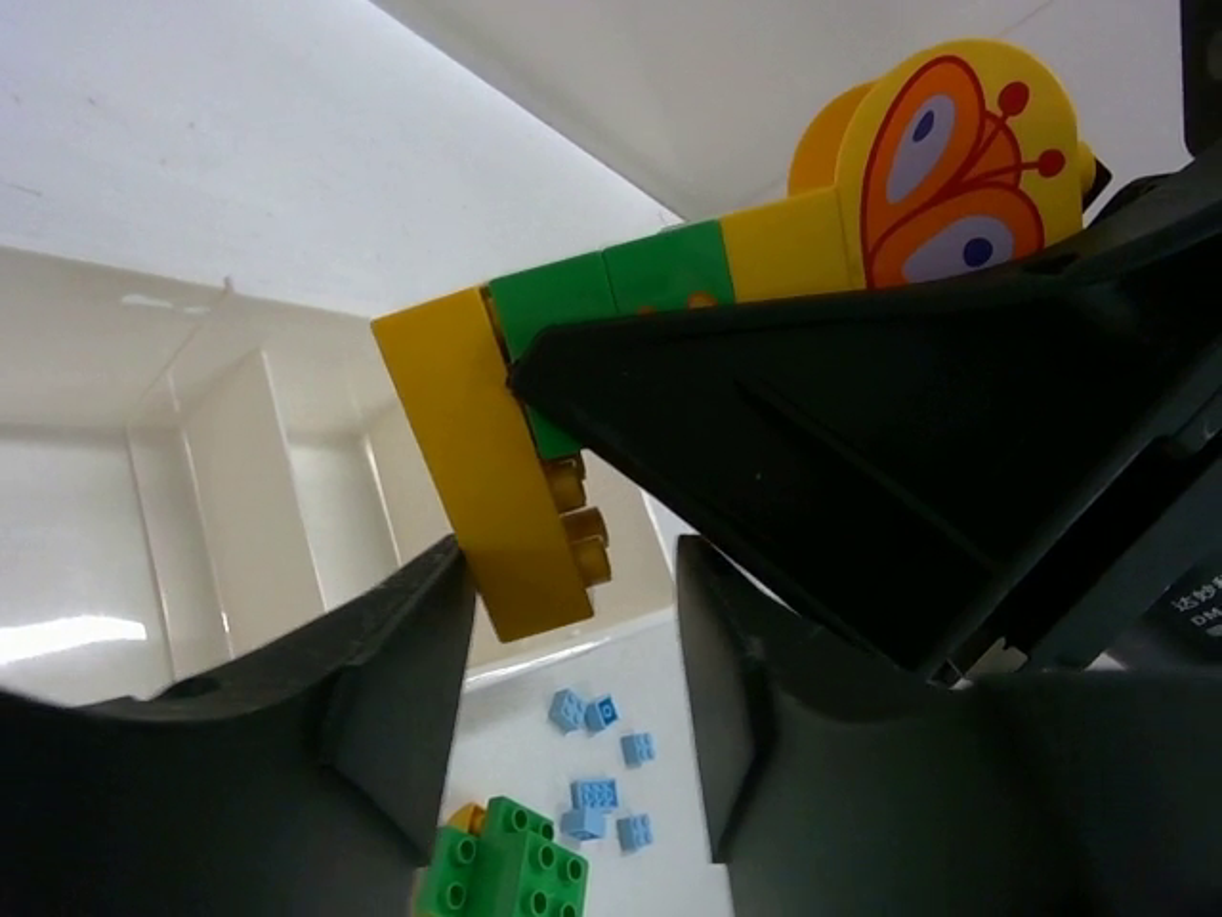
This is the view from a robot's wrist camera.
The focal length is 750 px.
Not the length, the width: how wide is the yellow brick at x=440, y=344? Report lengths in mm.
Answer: 19
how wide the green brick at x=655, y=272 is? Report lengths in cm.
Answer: 1.2
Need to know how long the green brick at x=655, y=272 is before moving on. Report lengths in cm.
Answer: 1.9
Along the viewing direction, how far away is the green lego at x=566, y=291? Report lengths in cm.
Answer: 12.2
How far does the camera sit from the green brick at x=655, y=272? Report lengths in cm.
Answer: 12.0
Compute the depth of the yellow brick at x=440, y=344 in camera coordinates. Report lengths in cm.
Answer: 12.4
